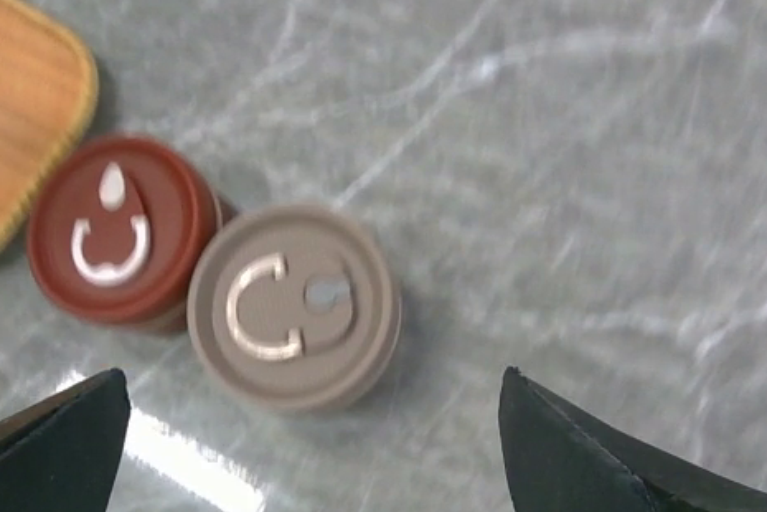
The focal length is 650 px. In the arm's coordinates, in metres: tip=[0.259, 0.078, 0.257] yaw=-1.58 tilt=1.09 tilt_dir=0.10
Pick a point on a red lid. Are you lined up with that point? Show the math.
Red lid: at (124, 220)
Where the gripper would land if it went straight down: (410, 419)
Offset right in the image: about -0.156 m
Offset up in the image: about 0.112 m
Image right, in the arm's axes = (cos(yaw), sin(yaw)) = (cos(-1.58), sin(-1.58)) = (-0.009, -1.000)
Image up, in the arm's axes = (-sin(yaw), cos(yaw)) = (1.000, -0.009)
Move = offset right * image right + offset up * image up = -0.156 * (-0.009, -1.000) + 0.112 * (1.000, -0.009) = (0.113, 0.155) m
Target = tip + move = (0.259, 0.078) + (0.113, 0.155) = (0.372, 0.233) m
Distance to move = sqrt(0.113^2 + 0.155^2) = 0.192 m
Lined up (within 0.02 m)? 0.192 >= 0.02, so no
